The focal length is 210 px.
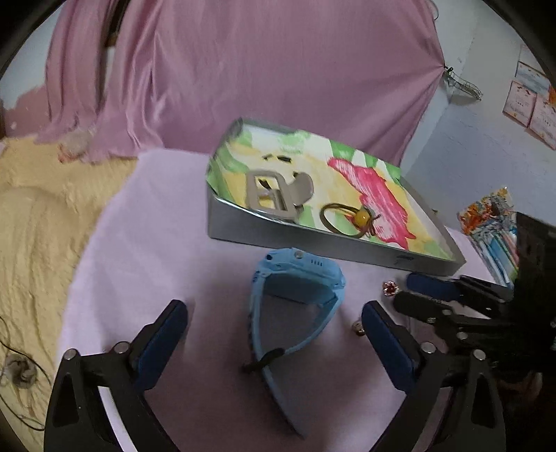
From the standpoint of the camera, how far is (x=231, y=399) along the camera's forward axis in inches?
3.49

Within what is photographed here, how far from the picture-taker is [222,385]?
93 mm

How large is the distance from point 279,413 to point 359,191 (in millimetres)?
307

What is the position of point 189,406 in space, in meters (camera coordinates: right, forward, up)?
(-0.044, 0.079, -0.084)

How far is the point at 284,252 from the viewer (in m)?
0.12

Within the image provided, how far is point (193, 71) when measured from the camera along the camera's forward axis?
1.903ft

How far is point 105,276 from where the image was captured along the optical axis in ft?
0.35

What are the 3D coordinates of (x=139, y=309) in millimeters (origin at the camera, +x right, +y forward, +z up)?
(-81, 103, -40)

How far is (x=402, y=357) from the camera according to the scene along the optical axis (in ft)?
0.20

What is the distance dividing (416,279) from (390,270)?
36 mm

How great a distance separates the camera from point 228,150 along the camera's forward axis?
235mm

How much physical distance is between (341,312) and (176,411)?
0.13 meters

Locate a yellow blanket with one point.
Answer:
[38,223]

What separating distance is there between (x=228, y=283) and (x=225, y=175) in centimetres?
11.0

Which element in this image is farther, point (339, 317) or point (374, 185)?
point (374, 185)

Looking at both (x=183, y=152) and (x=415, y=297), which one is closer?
(x=415, y=297)

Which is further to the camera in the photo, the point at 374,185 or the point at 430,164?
the point at 430,164

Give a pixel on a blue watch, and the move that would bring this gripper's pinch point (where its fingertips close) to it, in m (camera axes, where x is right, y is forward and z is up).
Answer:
(295, 296), offset (0.014, 0.005, -0.001)

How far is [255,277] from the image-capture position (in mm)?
120
